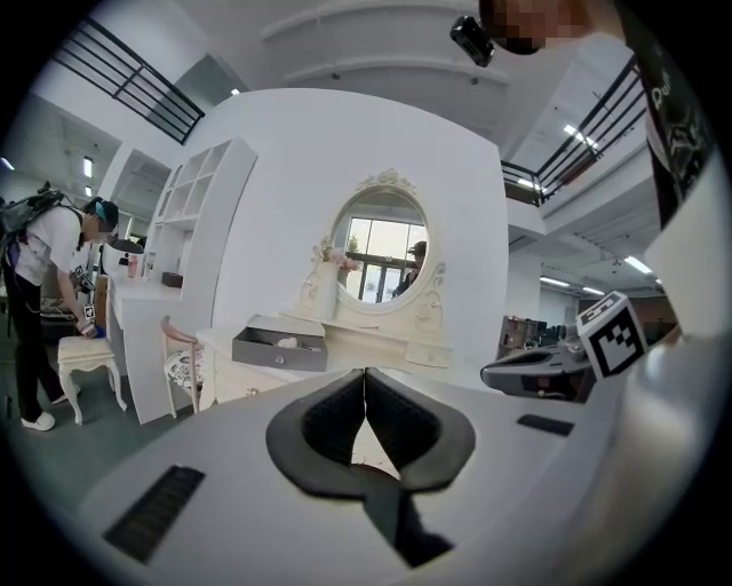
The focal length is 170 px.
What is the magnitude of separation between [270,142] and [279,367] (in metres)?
1.624

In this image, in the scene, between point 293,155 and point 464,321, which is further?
point 293,155

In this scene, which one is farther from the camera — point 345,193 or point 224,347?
point 345,193

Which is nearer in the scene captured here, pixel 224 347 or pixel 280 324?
pixel 224 347

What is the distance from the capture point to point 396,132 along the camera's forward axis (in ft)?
2.699

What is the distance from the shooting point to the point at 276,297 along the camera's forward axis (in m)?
0.861

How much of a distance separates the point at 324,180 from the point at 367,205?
0.307 meters

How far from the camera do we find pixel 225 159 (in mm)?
800

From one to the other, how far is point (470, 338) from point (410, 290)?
0.356 metres

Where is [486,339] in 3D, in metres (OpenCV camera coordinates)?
(0.562, 0.237, 0.679)

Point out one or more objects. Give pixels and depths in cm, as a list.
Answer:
- box (279, 347): 37.8 cm

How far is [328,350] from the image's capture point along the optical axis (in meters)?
0.589

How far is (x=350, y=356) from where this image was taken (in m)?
0.573

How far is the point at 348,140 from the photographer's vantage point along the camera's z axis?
2.861 ft

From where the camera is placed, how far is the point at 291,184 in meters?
0.923

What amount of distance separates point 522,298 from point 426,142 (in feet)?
9.751

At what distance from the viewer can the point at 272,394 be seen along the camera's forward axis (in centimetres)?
7.3

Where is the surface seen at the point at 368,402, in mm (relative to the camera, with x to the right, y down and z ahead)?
(3, 72, 97)
